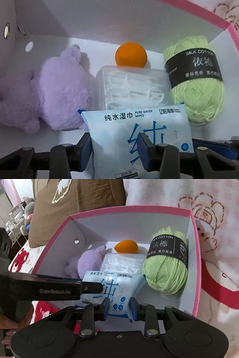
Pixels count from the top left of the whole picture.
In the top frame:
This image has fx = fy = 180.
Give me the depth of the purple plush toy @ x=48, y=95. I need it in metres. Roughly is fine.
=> ~0.16 m
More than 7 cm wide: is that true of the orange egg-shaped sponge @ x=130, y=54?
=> no
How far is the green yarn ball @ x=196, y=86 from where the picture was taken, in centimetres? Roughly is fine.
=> ~19 cm
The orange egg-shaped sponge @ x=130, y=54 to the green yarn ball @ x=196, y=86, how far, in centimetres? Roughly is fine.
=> ~8 cm
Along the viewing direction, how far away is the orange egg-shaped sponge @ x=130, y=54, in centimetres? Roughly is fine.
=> ~21 cm
